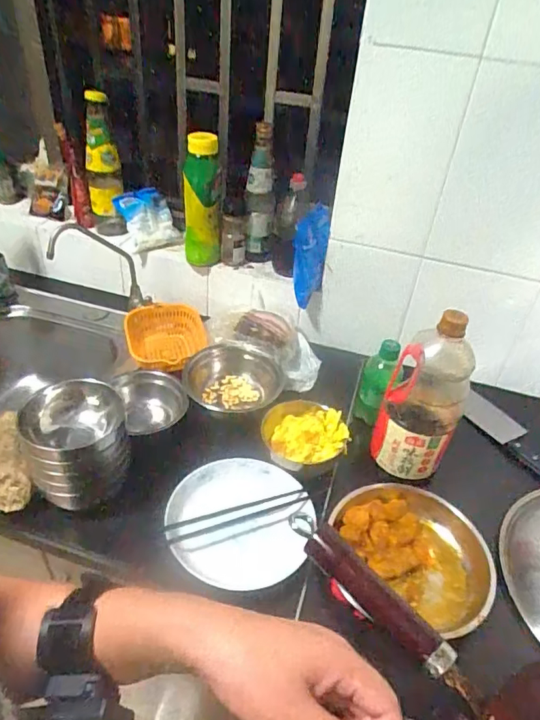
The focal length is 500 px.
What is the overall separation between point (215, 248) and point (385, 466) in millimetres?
533

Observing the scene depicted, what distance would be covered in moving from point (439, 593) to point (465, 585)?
0.036 m

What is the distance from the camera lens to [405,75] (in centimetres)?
69.8

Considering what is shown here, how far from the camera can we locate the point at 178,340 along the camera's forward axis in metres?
0.972

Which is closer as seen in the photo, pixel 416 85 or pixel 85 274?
pixel 416 85

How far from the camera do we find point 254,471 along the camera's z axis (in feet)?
2.391

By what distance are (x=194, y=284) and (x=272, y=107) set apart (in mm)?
642

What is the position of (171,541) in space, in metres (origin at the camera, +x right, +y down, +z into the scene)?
(-0.125, 0.230, 0.636)

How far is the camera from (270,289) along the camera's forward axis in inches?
39.97

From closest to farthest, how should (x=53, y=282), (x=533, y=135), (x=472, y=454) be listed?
1. (x=533, y=135)
2. (x=472, y=454)
3. (x=53, y=282)

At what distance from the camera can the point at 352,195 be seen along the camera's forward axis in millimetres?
853

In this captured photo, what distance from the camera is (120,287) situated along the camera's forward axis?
115.4 centimetres

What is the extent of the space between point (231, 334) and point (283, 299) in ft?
0.504

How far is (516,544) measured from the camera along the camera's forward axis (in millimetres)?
719

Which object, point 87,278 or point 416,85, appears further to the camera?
point 87,278

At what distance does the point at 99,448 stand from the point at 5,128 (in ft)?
2.765

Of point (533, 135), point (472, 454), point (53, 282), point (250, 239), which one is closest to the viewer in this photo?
point (533, 135)

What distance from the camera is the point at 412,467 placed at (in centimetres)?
74.5

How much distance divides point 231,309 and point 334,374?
30.4 cm

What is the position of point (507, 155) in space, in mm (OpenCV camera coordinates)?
(348, -300, 735)

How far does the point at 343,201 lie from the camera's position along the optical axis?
86.6 cm

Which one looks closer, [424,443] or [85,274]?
[424,443]

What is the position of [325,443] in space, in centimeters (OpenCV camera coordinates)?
(8.4, 12.7, 76.4)
